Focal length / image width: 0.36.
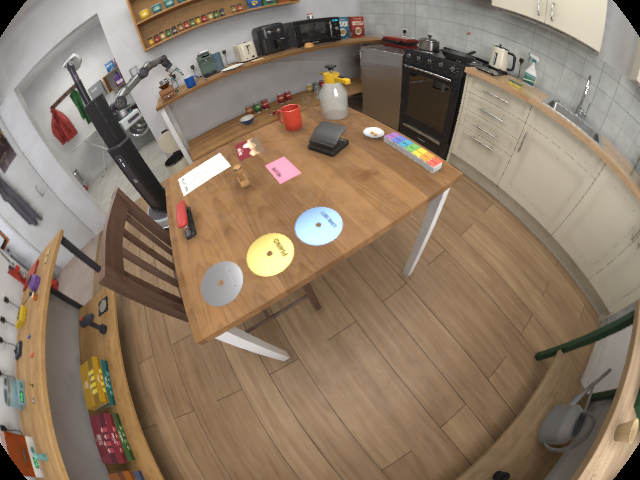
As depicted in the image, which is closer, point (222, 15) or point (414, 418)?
point (414, 418)

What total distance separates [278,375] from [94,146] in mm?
5231

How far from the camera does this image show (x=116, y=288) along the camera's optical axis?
1.285 feet

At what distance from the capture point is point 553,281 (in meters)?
1.009

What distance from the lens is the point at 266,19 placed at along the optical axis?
149.5 cm

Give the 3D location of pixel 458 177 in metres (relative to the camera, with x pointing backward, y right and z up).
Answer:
(-0.619, 0.443, 0.200)

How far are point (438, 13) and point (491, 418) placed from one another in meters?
3.093

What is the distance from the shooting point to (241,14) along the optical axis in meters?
1.338

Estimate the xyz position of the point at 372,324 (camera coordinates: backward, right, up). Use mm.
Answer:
(-1117, 274, -441)

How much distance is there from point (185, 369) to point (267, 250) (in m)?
1.128

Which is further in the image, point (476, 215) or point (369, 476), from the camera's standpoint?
point (476, 215)

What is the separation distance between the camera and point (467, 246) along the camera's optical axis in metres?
1.287

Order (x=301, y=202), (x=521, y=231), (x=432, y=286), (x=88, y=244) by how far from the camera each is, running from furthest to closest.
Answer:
(x=88, y=244), (x=521, y=231), (x=432, y=286), (x=301, y=202)

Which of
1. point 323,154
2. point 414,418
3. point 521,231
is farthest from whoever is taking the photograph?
point 521,231

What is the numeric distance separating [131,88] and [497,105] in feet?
8.050

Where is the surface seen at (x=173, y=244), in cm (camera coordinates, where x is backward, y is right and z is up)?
(-59.9, -44.7, -1.4)

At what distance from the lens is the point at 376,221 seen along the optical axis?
555mm

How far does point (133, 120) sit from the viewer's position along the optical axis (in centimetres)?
98.8

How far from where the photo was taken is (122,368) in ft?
2.757

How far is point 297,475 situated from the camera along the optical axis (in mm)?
688

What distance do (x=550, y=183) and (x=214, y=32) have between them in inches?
118.83

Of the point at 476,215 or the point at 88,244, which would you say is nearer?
the point at 476,215

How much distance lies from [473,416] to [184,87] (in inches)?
120.75
